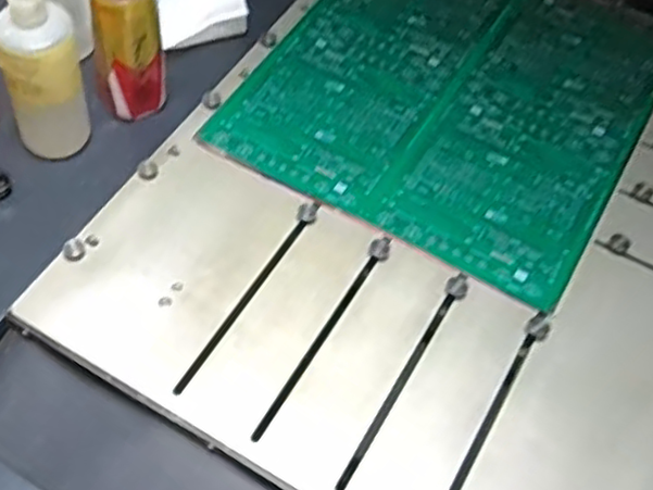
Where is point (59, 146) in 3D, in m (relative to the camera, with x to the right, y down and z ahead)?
(-0.285, -0.104, 0.726)

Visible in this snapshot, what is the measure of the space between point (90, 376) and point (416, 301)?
0.999ft

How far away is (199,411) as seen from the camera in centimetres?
56.0

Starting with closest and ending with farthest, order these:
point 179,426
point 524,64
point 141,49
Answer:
point 179,426
point 141,49
point 524,64

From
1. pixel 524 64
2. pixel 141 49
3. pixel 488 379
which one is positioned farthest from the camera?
pixel 524 64

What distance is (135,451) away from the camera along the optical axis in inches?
21.41

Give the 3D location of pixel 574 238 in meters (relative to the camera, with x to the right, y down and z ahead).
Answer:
(0.234, 0.001, 0.739)

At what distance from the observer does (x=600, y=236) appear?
0.741 m

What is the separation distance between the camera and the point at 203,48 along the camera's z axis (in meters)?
0.829

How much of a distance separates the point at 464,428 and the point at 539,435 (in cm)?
6.2

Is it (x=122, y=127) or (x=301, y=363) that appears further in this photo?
(x=122, y=127)

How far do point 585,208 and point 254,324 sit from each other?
36.1 cm

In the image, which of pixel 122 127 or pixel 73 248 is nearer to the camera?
pixel 73 248

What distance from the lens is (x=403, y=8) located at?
0.919m

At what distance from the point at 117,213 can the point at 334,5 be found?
0.399 metres

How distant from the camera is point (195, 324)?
612 millimetres

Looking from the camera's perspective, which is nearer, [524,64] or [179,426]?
[179,426]

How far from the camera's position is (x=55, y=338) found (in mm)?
574

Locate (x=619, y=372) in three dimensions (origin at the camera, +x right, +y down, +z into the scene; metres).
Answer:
(0.252, 0.117, 0.653)

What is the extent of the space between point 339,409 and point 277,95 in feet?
1.233

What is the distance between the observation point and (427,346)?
63.8cm

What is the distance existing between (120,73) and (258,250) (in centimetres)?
24.6

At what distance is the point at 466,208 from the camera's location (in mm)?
742
